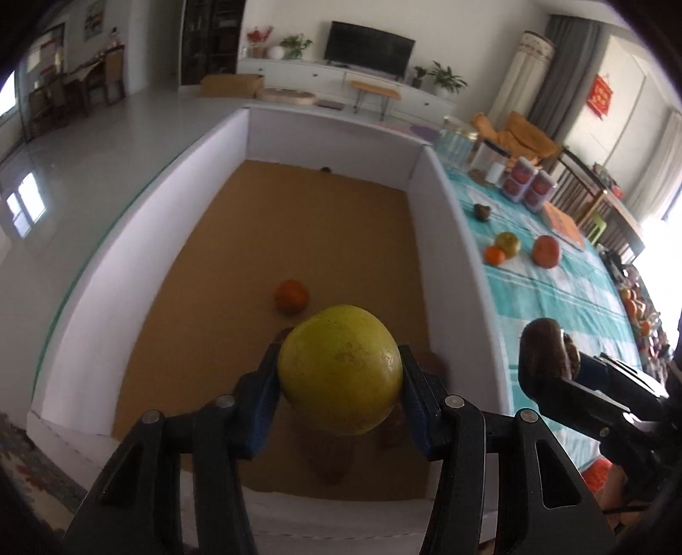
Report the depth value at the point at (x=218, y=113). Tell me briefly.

About 1.788 m.

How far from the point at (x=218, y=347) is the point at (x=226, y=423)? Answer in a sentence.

That's roughly 0.165 m.

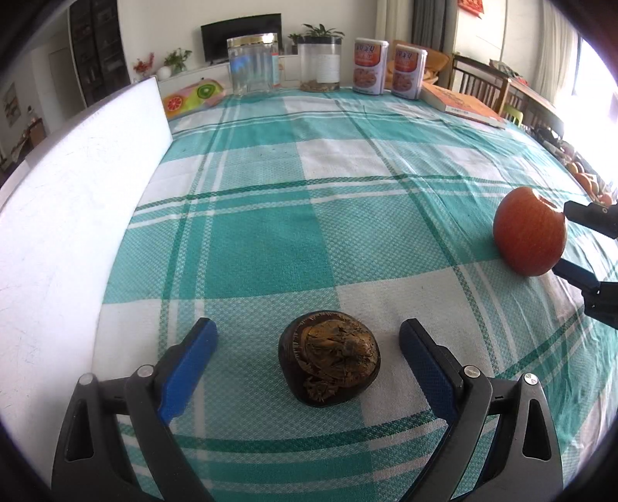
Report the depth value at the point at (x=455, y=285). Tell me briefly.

About 0.127 m.

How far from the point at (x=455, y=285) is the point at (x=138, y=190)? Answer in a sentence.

That's roughly 0.271 m.

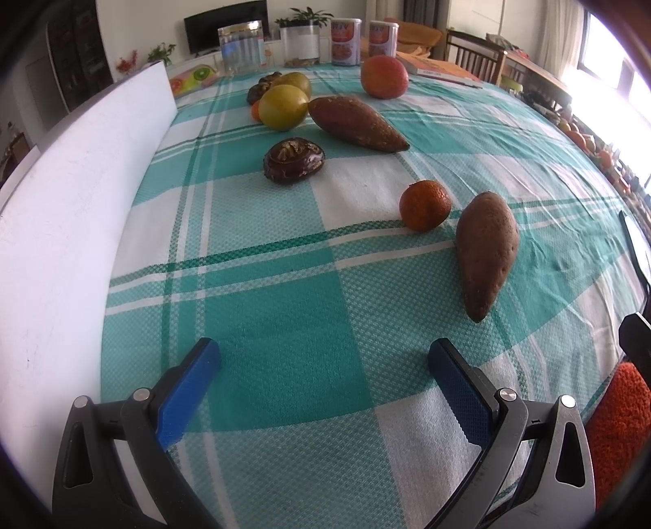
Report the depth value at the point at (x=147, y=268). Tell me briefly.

About 0.137 m.

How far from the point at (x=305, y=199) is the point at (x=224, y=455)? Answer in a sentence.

That's roughly 0.158 m.

